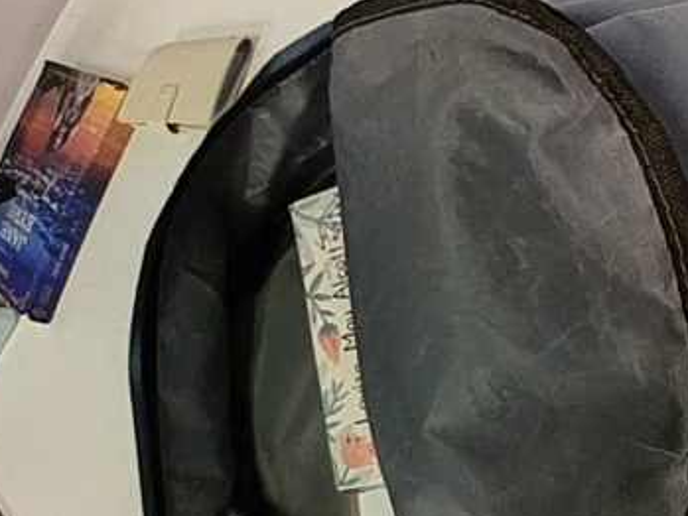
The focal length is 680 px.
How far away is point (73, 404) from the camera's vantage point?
0.497m

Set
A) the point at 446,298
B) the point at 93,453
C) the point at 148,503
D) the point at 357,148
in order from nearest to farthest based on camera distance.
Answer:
the point at 446,298
the point at 357,148
the point at 148,503
the point at 93,453

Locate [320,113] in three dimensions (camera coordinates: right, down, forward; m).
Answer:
(-0.012, -0.070, 0.326)

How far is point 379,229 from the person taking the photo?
9.87 inches

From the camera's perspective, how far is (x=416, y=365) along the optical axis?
0.221 m

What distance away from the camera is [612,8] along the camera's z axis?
250 mm

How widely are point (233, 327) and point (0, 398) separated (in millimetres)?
326

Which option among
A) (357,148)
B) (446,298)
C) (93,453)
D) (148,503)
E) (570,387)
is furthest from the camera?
(93,453)

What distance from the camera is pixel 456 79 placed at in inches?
9.28

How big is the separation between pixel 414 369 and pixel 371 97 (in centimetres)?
11.1

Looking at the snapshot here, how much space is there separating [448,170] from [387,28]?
2.97 inches

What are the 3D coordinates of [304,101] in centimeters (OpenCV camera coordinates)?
(-1.9, -7.6, 32.3)

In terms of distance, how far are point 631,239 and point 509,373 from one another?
53 mm

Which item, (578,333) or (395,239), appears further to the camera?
(395,239)

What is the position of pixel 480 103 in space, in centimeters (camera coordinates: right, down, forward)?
(4.6, -5.4, 22.7)

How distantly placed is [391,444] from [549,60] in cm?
14.0

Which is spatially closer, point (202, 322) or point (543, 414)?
point (543, 414)

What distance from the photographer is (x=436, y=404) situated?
0.682 ft

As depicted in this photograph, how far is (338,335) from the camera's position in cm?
28.1

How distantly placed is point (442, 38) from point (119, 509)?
38.2cm

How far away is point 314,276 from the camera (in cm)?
29.6

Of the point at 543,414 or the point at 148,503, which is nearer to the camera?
the point at 543,414

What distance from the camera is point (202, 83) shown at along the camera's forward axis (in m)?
0.477
